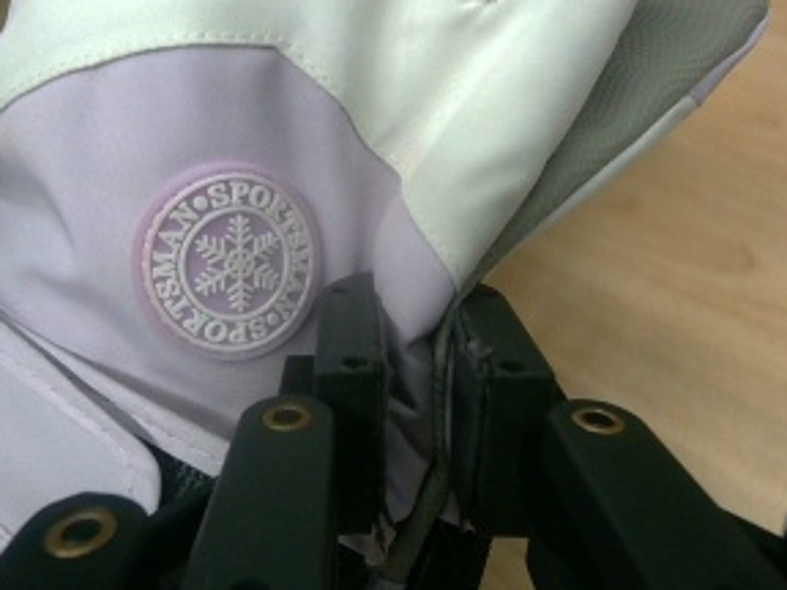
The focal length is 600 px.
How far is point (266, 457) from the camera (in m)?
0.064
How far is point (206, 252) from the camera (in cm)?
8.8
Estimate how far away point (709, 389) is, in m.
0.182
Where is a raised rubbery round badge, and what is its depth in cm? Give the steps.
Pixel: (230, 258)
Endpoints: (164, 204), (297, 322)
Span in pixels = √((297 − 164)² + (322 − 204)²) = 178 px
Real span ≈ 2.7 cm
Depth = focal length × real span ÷ span in pixels = 600 × 2.7 ÷ 178 = 9.1 cm
